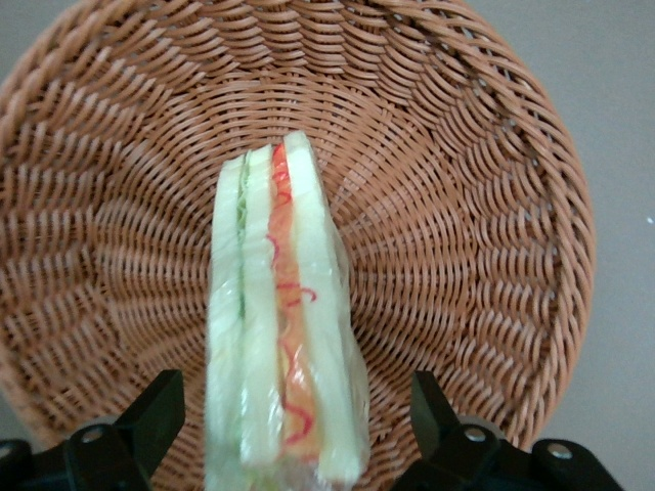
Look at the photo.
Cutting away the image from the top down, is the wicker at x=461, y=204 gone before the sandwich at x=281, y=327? yes
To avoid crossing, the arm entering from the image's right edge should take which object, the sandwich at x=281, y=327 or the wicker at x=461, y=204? the wicker
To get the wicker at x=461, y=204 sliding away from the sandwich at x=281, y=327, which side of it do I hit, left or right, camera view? left
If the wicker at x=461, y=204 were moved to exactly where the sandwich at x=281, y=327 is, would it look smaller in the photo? no
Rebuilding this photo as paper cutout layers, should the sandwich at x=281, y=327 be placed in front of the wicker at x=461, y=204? yes
